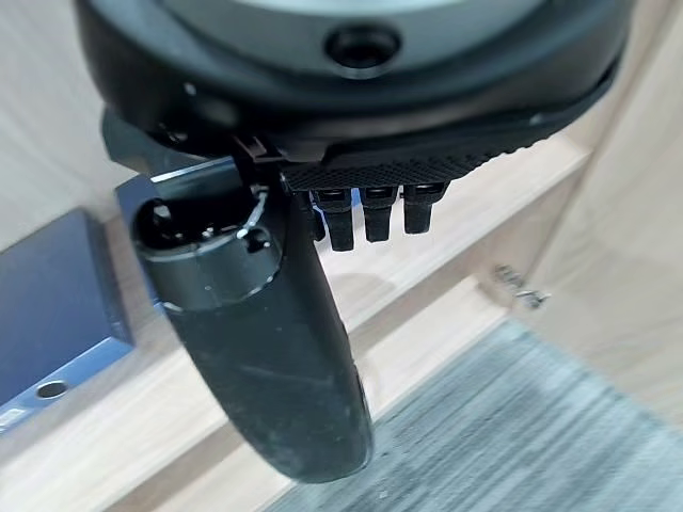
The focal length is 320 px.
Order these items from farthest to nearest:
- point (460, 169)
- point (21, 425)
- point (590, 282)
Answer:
point (590, 282) > point (21, 425) > point (460, 169)

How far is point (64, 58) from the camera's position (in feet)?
0.966

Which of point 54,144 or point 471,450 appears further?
point 471,450

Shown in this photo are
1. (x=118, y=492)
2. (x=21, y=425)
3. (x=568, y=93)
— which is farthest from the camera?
(x=21, y=425)

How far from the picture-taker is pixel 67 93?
0.311 meters

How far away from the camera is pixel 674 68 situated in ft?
0.758

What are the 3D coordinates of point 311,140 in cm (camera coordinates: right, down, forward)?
(-0.5, -2.0, 5.1)

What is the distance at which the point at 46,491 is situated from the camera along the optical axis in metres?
0.252

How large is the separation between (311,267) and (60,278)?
390 millimetres

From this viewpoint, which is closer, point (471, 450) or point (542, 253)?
point (542, 253)

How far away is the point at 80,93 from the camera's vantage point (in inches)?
12.48

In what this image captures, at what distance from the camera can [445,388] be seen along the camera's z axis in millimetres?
623

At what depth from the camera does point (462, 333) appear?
0.606m

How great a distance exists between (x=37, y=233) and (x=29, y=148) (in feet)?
0.354

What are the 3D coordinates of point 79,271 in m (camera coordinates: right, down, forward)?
(-0.272, 0.005, 0.335)

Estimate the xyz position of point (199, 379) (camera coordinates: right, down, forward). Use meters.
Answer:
(-0.124, 0.098, 0.280)

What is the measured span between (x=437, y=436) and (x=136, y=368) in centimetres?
51.3

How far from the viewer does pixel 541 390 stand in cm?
59.3

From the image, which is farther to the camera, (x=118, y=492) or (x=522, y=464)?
(x=522, y=464)

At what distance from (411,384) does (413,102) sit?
0.595 meters

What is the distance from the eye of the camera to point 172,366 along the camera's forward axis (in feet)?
0.958

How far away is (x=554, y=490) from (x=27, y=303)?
75.9 cm

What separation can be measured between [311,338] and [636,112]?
13.89 inches
